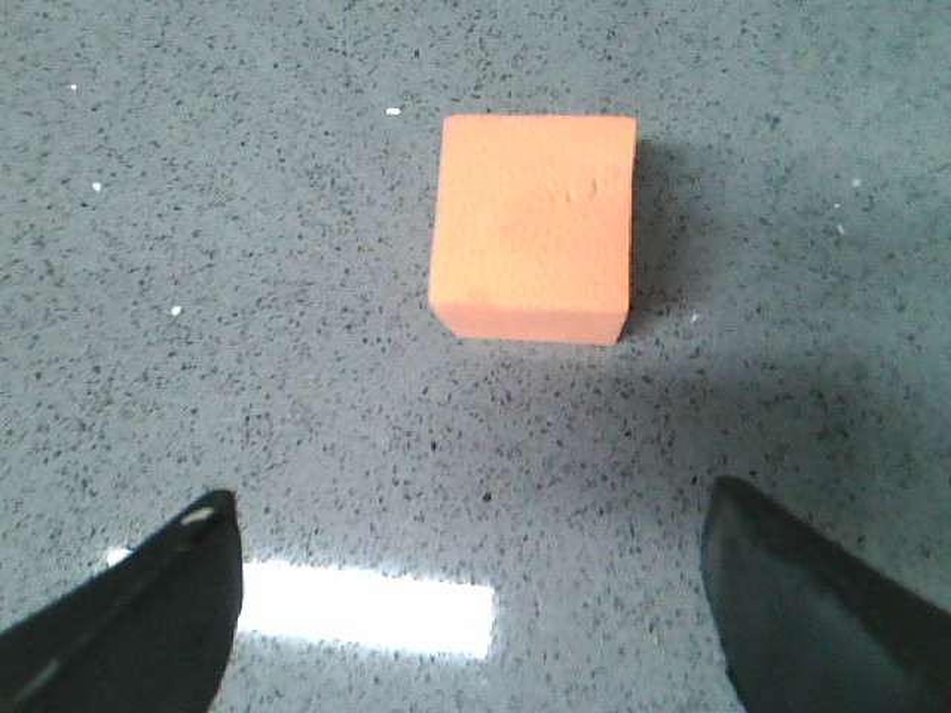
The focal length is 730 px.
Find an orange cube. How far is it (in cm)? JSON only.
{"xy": [537, 189], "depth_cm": 22.1}
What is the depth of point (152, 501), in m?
0.283
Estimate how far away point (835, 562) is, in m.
0.087
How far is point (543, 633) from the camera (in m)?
0.260
